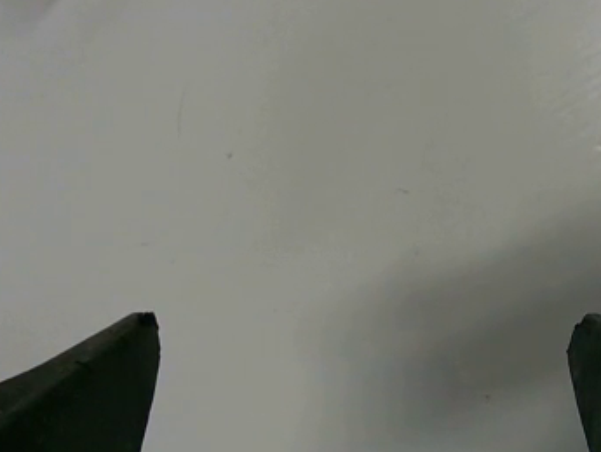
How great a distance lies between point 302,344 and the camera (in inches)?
9.99

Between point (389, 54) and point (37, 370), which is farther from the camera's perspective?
point (389, 54)

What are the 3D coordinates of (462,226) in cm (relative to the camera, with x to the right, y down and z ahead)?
(5.0, 0.0, 20.7)

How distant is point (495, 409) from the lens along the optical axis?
21.1cm

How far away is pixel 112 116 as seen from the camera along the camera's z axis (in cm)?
29.4

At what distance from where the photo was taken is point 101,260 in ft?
1.028

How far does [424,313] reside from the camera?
221 millimetres

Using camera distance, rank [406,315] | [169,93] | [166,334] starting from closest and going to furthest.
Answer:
1. [406,315]
2. [169,93]
3. [166,334]

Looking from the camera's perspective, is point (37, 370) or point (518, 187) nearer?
point (37, 370)

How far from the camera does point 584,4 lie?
0.176 m

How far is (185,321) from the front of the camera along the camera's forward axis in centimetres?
28.9

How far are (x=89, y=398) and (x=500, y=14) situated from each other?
147 mm

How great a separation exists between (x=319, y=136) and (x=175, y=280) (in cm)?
9.5

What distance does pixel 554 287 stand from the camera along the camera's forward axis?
19.3 cm

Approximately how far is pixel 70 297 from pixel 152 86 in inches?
4.49

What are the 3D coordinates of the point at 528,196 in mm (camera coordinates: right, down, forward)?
(66, -9, 193)

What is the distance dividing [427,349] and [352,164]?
0.066 metres

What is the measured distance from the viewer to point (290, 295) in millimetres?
253

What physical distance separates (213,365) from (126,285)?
0.056 metres

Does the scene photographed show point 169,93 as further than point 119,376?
Yes

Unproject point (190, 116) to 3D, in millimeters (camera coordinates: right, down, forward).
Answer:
(-41, -42, 268)

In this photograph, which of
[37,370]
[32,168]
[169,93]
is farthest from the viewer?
[32,168]

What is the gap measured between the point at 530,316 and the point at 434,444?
0.192ft
